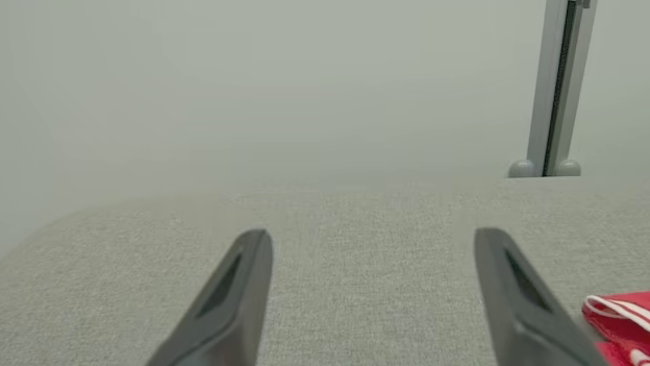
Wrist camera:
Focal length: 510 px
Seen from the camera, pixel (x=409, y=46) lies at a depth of 29.3in.
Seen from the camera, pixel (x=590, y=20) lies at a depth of 27.4in.
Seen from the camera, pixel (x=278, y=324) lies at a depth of 12.2in.
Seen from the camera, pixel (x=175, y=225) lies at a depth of 17.9in.
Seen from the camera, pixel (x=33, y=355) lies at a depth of 12.6in.
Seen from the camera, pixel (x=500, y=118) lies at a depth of 30.6in.
